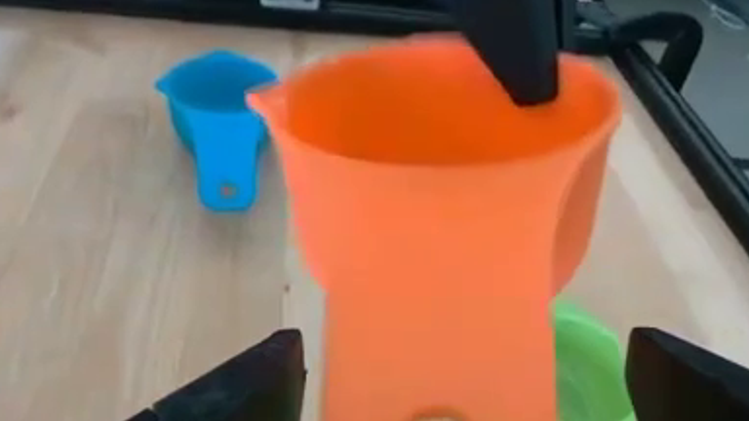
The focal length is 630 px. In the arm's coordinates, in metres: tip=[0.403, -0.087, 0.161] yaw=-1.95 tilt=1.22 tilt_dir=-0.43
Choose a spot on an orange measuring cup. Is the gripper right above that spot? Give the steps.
Orange measuring cup: at (445, 180)
Going straight down, the gripper lands at: (463, 353)
Error right in the picture: about -0.007 m
Error up in the picture: about 0.018 m
Picture right, in the arm's axes = (cos(yaw), sin(yaw)) = (cos(-1.95), sin(-1.95)) = (-0.370, -0.929)
Picture up, in the arm's axes = (-sin(yaw), cos(yaw)) = (0.929, -0.370)
Move = error right * picture right + error up * picture up = -0.007 * (-0.370, -0.929) + 0.018 * (0.929, -0.370) = (0.019, 0.000) m
Target = tip + move = (0.403, -0.087) + (0.019, 0.000) = (0.422, -0.087) m
Length of the move = sqrt(0.019^2 + 0.000^2) = 0.019 m
Lined up (within 0.02 m)? 0.019 < 0.02, so yes
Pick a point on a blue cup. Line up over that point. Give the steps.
Blue cup: at (207, 84)
Going straight down, the gripper lands at: (463, 353)
Error right in the picture: about -0.124 m
Error up in the picture: about 0.309 m
Picture right, in the arm's axes = (cos(yaw), sin(yaw)) = (cos(-1.95), sin(-1.95)) = (-0.370, -0.929)
Picture up, in the arm's axes = (-sin(yaw), cos(yaw)) = (0.929, -0.370)
Move = error right * picture right + error up * picture up = -0.124 * (-0.370, -0.929) + 0.309 * (0.929, -0.370) = (0.333, 0.001) m
Target = tip + move = (0.403, -0.087) + (0.333, 0.001) = (0.736, -0.086) m
Length of the move = sqrt(0.333^2 + 0.001^2) = 0.333 m
Lined up to begin with (within 0.02 m)? 0.333 >= 0.02, so no
